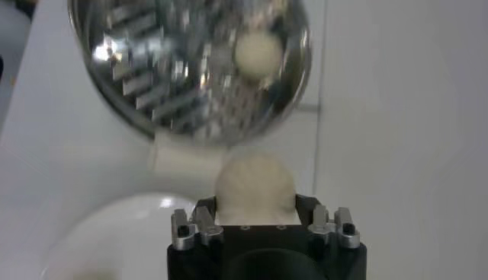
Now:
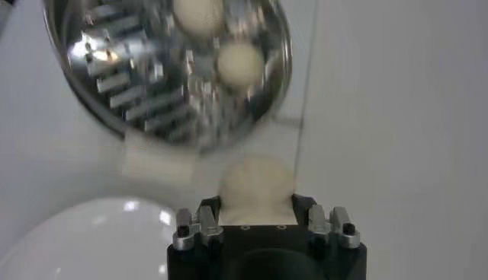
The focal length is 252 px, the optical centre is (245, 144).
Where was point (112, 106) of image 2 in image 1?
[138, 106]
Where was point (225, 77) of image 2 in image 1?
[244, 69]
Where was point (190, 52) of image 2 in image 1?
[208, 45]
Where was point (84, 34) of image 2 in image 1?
[106, 38]
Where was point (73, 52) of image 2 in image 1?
[97, 56]
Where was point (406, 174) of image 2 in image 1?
[431, 154]
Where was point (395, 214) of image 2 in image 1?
[421, 194]
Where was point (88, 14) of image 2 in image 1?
[108, 16]
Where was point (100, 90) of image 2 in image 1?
[125, 93]
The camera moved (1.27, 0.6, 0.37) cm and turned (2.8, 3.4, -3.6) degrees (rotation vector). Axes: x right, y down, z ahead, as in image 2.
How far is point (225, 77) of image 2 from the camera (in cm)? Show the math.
Same point in image 1: (244, 69)
Lens distortion: small
With the camera's turn undone = (244, 69) rotated by (-2.8, -3.4, 3.6) degrees = (233, 82)
Shift in x = 233 - 225 = 8 px, too small to triangulate
Depth ≈ 38.3 cm
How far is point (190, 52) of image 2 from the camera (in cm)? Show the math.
Same point in image 1: (208, 45)
Lens distortion: small
With the camera's turn undone = (208, 45) rotated by (-2.8, -3.4, 3.6) degrees = (199, 56)
Shift in x = 199 - 190 = 9 px, too small to triangulate
Depth ≈ 37.9 cm
